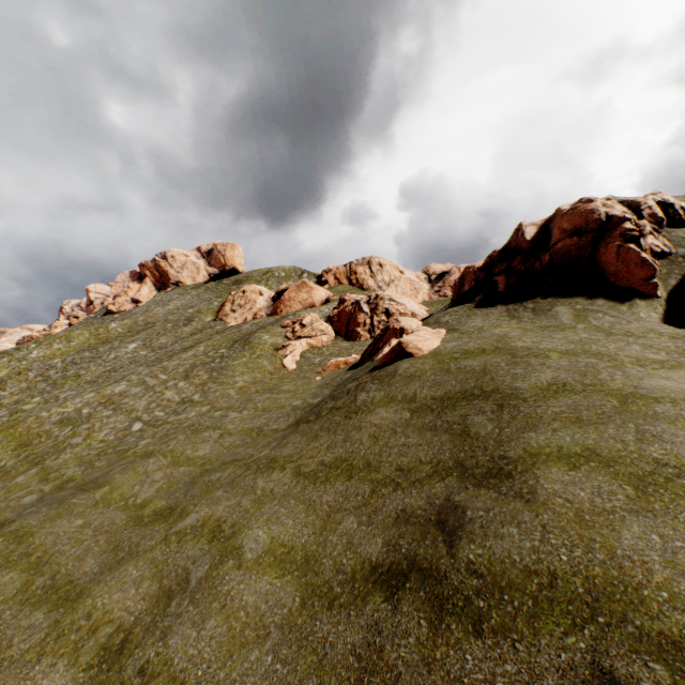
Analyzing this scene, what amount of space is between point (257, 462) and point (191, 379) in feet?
71.4

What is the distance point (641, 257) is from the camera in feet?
53.3

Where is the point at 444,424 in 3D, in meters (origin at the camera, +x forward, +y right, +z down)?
(11.25, 3.36, 2.69)

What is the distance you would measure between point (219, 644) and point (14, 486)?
21.3 metres

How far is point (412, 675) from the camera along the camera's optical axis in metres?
5.20

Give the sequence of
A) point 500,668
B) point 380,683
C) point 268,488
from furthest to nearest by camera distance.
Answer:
point 268,488, point 380,683, point 500,668

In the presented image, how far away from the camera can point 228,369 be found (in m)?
33.0

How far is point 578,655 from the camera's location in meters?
4.57

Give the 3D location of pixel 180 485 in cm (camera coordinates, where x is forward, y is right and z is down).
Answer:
(1464, -693, 611)

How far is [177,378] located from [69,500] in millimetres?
18719

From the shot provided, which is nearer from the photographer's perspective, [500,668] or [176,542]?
[500,668]

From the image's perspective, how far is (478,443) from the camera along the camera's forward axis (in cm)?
970

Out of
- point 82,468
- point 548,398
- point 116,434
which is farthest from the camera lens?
point 116,434

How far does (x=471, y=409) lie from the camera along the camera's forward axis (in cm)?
1127

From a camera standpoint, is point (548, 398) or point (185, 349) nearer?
point (548, 398)

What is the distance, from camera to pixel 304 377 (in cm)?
2884

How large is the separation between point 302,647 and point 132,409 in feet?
90.5

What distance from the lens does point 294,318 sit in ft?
147

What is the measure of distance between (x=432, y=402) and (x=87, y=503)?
49.7 ft

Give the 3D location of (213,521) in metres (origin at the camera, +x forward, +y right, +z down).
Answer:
(10.98, -4.14, 5.75)

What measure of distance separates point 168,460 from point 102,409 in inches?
652

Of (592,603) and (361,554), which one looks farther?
(361,554)

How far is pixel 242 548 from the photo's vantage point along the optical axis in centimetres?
942
